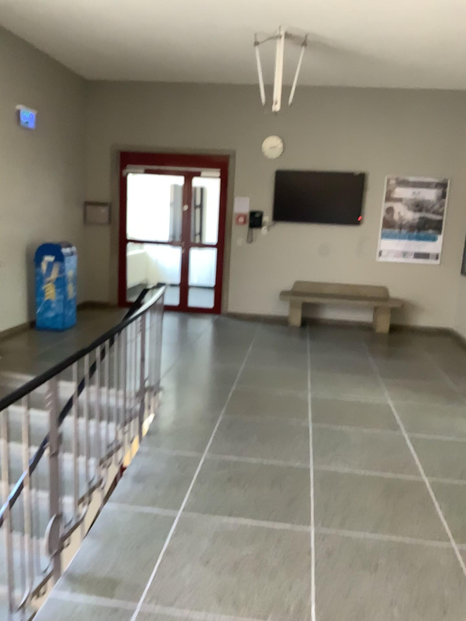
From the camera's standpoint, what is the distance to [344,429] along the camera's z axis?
12.6 feet

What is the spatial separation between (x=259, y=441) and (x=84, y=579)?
5.36ft

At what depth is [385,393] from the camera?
15.3 ft

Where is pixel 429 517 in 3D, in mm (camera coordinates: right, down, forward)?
(1049, 1132, 2766)

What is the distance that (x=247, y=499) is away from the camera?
9.36 ft

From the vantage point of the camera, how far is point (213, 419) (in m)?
3.94

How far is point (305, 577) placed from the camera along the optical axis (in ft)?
7.40

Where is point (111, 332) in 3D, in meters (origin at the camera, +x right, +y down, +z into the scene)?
(-0.71, 0.17, 3.09)

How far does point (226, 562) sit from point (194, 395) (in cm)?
216

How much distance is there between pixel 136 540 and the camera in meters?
2.45

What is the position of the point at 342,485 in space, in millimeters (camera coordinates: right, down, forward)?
(646, 1064, 3053)

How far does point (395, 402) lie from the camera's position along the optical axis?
4.42 meters

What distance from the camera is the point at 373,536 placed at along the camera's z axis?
257 cm

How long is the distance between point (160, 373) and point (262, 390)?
1.00 m

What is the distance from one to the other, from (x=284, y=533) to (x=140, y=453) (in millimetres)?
1182

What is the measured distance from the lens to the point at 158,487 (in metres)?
2.94
